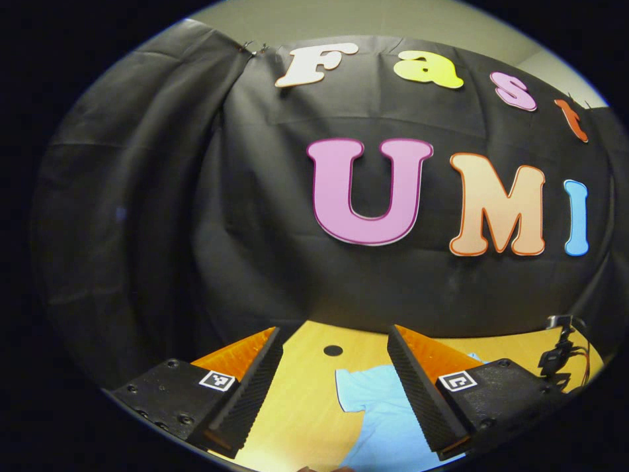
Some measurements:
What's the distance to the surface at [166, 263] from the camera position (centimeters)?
About 55.2 centimeters.
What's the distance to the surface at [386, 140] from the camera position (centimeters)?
About 46.1 centimeters.
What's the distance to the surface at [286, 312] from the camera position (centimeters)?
About 65.0 centimeters.
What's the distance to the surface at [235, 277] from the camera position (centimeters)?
About 65.0 centimeters.
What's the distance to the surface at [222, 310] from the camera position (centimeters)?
About 67.3 centimeters.
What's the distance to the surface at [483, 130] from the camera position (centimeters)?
About 37.9 centimeters.
